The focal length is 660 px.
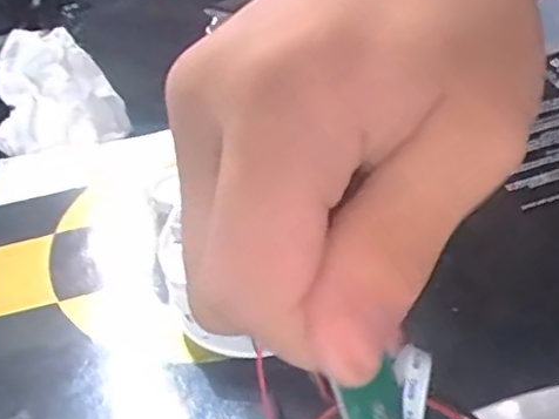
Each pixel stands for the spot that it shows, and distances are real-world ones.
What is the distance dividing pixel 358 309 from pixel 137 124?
11.53 inches

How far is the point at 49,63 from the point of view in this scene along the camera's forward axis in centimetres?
37.3

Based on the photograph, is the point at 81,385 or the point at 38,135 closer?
the point at 81,385

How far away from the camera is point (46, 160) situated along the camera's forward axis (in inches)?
13.85

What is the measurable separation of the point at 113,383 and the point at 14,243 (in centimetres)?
9.6

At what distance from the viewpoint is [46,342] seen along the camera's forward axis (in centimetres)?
26.3

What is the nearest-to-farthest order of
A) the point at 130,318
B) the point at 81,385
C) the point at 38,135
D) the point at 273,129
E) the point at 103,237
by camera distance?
the point at 273,129 < the point at 81,385 < the point at 130,318 < the point at 103,237 < the point at 38,135

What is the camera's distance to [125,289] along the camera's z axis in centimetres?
28.6

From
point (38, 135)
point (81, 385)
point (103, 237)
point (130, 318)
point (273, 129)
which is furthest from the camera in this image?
point (38, 135)

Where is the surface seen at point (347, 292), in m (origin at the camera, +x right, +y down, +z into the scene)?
(0.012, 0.014, 0.114)

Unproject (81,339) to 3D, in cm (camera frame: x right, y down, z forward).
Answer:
(-8.0, 5.3, 26.5)

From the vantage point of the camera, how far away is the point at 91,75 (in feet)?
1.19

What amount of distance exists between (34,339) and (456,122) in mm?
206

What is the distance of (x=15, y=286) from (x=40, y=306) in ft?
0.05

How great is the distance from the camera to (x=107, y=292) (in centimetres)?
28.4

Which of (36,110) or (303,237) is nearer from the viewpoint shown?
(303,237)

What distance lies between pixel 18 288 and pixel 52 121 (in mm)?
117

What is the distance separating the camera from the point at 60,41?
1.222 feet

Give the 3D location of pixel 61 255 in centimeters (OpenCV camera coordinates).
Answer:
(-9.9, 2.1, 30.2)

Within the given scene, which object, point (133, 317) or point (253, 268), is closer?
point (253, 268)

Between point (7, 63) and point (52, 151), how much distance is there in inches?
2.38

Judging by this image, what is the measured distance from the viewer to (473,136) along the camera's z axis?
0.12 meters

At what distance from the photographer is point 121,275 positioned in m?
0.29
